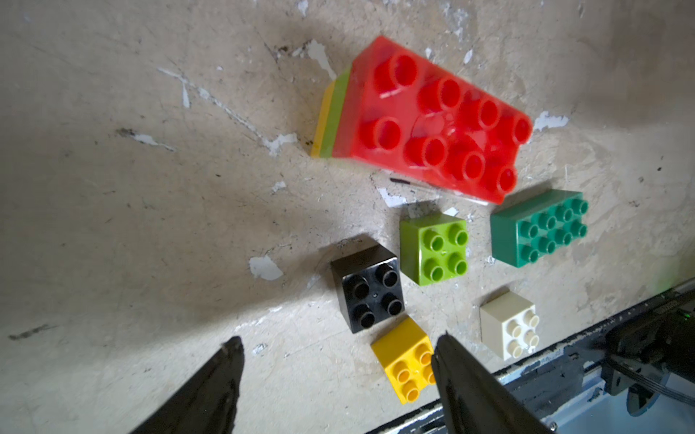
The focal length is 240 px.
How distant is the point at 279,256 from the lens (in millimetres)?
126

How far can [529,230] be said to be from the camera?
15.1 centimetres

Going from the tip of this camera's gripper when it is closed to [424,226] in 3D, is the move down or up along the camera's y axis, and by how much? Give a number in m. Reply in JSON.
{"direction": "up", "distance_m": 0.044}

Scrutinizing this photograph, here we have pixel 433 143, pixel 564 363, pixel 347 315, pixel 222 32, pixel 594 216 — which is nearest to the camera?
pixel 433 143

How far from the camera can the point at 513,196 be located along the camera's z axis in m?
0.174

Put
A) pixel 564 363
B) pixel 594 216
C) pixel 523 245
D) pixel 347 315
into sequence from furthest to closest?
pixel 564 363 > pixel 594 216 > pixel 523 245 > pixel 347 315

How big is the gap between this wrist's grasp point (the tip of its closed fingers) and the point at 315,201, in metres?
0.066

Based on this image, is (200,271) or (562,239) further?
(562,239)

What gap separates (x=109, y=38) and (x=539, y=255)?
0.248 metres

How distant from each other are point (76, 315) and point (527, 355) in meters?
0.307

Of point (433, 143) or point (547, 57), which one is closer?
point (433, 143)

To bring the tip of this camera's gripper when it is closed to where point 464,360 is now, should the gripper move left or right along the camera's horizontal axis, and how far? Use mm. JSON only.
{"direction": "right", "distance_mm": 39}

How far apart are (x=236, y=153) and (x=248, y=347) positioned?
94 millimetres

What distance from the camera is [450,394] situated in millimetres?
87

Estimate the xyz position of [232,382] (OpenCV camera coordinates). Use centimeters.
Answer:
(-3.9, 5.5, 8.5)

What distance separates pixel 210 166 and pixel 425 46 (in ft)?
0.408

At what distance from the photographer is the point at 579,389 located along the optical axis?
24.6cm

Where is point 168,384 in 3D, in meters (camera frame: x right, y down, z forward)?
(-0.086, 0.079, 0.119)

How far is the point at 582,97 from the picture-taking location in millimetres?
178

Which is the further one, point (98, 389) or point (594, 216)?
point (594, 216)

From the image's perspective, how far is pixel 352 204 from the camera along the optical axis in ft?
0.438

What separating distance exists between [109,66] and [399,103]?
4.29 inches

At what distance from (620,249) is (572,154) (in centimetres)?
12.7

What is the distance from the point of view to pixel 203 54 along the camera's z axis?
100 millimetres

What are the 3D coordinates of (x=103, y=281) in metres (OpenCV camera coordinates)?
(-0.103, 0.027, 0.103)

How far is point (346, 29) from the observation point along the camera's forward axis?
117mm

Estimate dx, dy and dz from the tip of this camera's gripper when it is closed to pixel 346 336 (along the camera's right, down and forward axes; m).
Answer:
(0.001, 0.020, 0.053)
